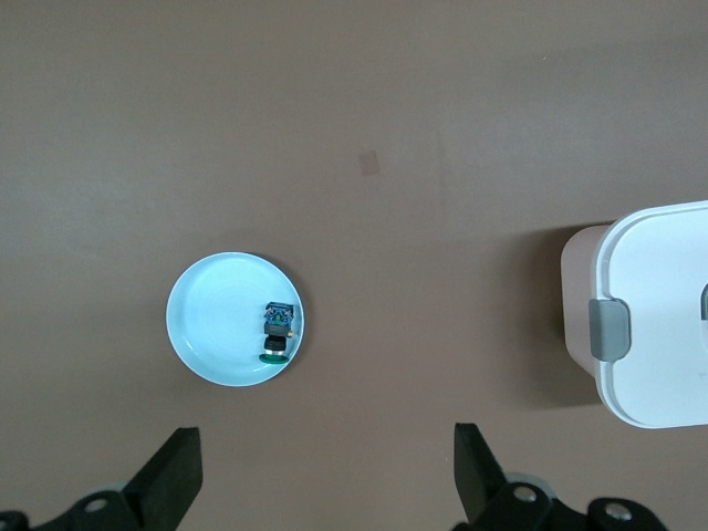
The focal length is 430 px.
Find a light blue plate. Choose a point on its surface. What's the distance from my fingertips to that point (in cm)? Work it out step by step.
Where the fingertips would meet: at (330, 432), depth: about 16.4 cm
Light blue plate: at (219, 298), depth: about 58.8 cm
Ahead = object depth - fingertip depth = 58.8 - 16.4 = 42.4 cm
Right of the fingertips: about -17.9 cm
Down from the fingertips: about -2.4 cm
Straight-line distance = sqrt(ahead^2 + right^2 + down^2) = sqrt(42.4^2 + (-17.9)^2 + (-2.4)^2) = 46.1 cm
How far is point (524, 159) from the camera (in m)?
0.57
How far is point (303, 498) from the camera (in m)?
0.63
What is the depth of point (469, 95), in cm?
56.1
